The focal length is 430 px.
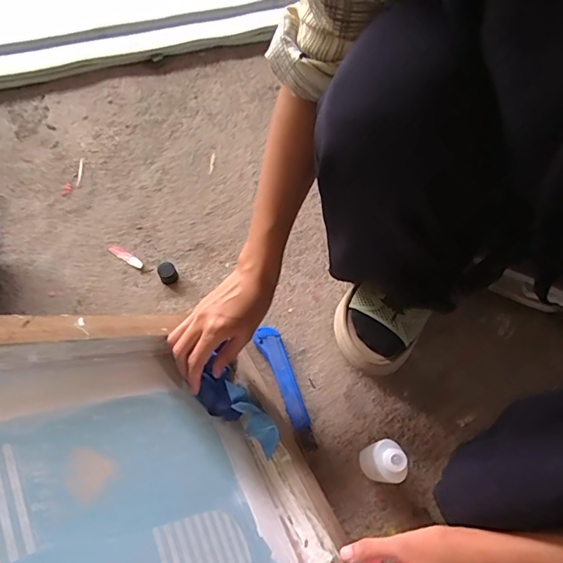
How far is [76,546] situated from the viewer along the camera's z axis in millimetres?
307

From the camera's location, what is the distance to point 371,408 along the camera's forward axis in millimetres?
524

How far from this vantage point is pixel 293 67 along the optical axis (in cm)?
37.0

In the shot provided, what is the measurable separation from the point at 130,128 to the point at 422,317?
0.558 m

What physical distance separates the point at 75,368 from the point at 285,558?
269 millimetres

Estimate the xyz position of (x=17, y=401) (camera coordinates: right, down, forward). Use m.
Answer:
(-0.204, 0.093, 0.337)

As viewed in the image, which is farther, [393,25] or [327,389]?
[327,389]

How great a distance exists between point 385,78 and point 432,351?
40.1 cm

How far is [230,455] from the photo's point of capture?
451mm

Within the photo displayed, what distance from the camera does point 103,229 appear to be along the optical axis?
0.639 m

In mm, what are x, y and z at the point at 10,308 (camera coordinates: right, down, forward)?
(-355, 35, 570)

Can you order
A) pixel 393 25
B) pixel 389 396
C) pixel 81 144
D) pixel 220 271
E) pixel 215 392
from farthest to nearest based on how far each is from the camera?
1. pixel 81 144
2. pixel 220 271
3. pixel 389 396
4. pixel 215 392
5. pixel 393 25

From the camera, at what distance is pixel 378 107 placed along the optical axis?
0.238 meters

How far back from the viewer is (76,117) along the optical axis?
0.739 metres

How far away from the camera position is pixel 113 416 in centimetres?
38.9

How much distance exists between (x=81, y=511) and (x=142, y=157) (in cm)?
53.5

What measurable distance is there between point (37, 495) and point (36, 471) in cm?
1.7

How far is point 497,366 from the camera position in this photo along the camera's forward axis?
55.2cm

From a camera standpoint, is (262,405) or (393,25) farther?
(262,405)

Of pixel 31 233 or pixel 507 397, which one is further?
pixel 31 233

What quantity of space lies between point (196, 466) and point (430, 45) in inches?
15.32

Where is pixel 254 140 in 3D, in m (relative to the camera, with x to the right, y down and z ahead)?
(-0.044, -0.232, 0.714)

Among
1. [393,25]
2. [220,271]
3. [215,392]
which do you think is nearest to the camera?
[393,25]
